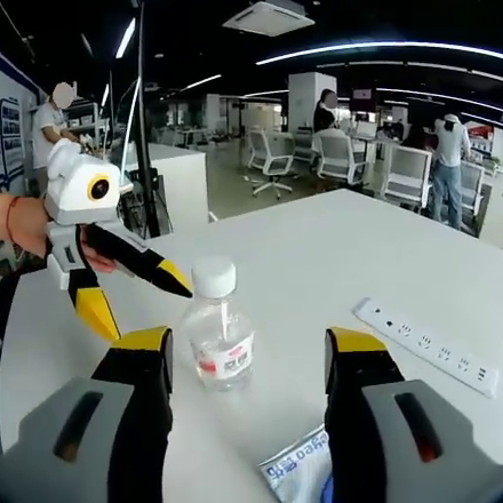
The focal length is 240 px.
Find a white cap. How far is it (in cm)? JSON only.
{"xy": [214, 274], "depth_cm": 16.0}
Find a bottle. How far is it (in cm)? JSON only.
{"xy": [220, 332], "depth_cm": 17.4}
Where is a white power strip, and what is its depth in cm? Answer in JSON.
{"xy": [420, 341], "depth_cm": 26.0}
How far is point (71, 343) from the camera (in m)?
0.26
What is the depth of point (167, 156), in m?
1.98
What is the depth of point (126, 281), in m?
0.42
